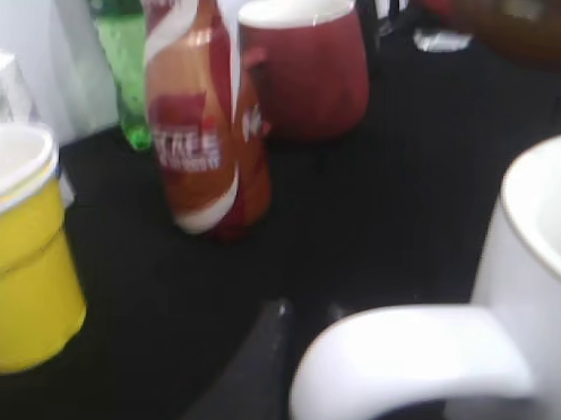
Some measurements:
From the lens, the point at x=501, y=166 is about 12.3 inches away.
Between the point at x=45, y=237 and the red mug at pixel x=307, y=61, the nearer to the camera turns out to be the point at x=45, y=237.
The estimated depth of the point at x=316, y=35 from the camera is 13.1 inches.
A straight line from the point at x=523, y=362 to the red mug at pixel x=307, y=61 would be 11.4 inches long.
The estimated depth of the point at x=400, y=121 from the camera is 14.9 inches.
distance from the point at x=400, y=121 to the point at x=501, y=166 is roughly 3.4 inches
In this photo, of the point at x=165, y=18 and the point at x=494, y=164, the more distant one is the point at x=494, y=164.
